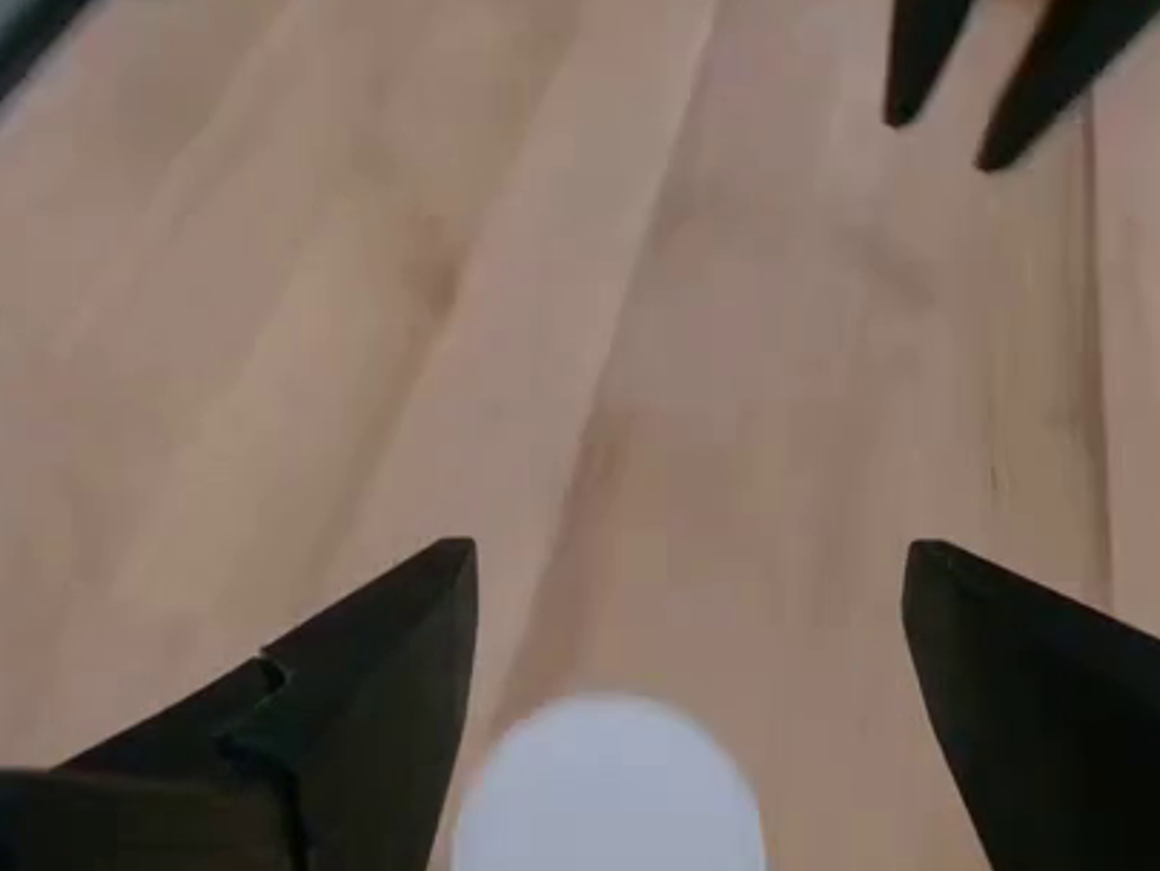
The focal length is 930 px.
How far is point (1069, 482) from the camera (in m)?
0.248
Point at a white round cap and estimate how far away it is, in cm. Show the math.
Position in the image: (611, 820)
Opposite edges: (462, 810), (757, 810)
Span in pixels = 757 - 462 = 295 px
Actual span ≈ 4.4 cm
Depth = focal length * actual span / span in pixels = 930 * 4.4 / 295 = 13.9 cm
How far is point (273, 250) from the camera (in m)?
0.261
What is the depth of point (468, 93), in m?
0.300
